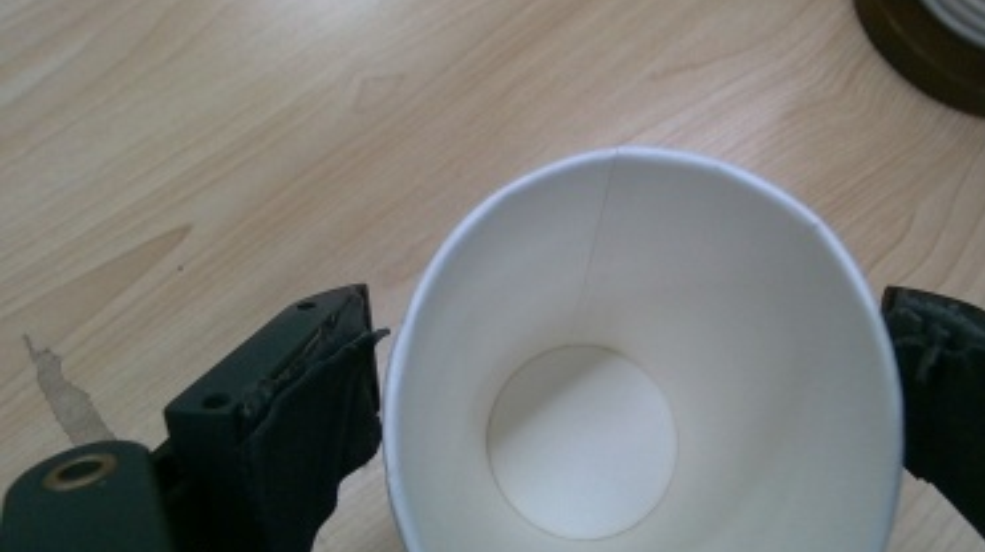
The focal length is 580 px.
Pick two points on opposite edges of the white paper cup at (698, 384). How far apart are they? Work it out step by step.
Physical size ~ 6.5 cm
Edges: (388, 387), (895, 383)
Apparent size = sqrt((895 - 388)**2 + (387 - 383)**2) = 507 px
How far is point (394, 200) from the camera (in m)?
0.182
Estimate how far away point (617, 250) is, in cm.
11.4
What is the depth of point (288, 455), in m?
0.069
